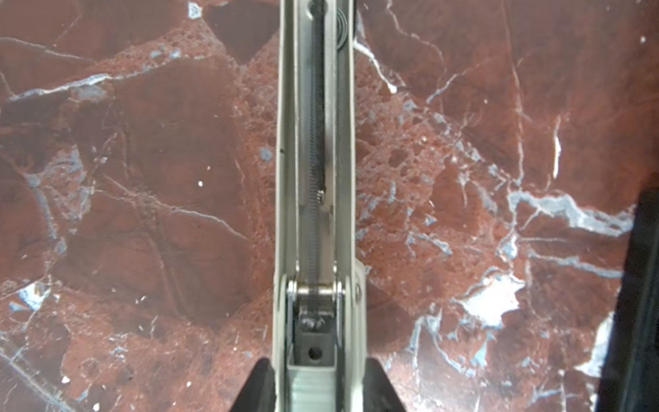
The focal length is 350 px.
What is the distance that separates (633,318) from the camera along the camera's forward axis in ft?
0.40

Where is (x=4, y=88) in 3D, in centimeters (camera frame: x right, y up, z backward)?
(-13.0, 4.4, -13.3)

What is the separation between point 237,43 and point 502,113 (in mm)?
101

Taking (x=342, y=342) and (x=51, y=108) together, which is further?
(x=51, y=108)

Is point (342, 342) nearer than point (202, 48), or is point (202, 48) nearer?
point (342, 342)

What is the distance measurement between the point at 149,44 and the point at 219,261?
8.3 cm

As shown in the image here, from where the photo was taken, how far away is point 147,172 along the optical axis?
0.433ft

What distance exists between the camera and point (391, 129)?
0.13 m

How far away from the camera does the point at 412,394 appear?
132 millimetres

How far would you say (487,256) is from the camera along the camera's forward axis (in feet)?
0.42

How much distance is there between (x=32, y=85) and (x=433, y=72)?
15.6 centimetres

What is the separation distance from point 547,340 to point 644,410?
0.03 m

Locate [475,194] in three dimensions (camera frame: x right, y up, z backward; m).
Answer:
(0.052, 0.004, -0.128)

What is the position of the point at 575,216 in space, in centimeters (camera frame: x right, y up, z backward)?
(8.6, -0.3, -12.7)

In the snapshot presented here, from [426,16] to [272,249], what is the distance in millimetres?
98

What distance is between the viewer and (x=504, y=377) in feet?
0.43

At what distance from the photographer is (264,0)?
128 millimetres

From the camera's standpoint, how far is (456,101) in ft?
0.42

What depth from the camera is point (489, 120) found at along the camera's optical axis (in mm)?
127

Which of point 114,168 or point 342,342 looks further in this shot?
point 114,168
